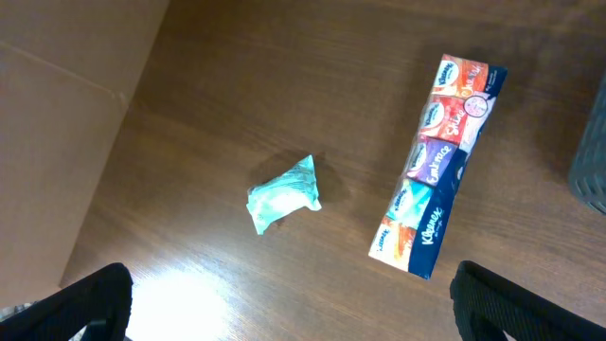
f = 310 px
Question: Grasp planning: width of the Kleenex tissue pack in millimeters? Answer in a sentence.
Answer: For the Kleenex tissue pack, the width is 66mm.

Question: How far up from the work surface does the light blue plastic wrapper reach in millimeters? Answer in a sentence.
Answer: The light blue plastic wrapper stands 45mm high.

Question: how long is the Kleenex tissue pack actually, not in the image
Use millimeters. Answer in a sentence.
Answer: The estimated length of the Kleenex tissue pack is 261mm.

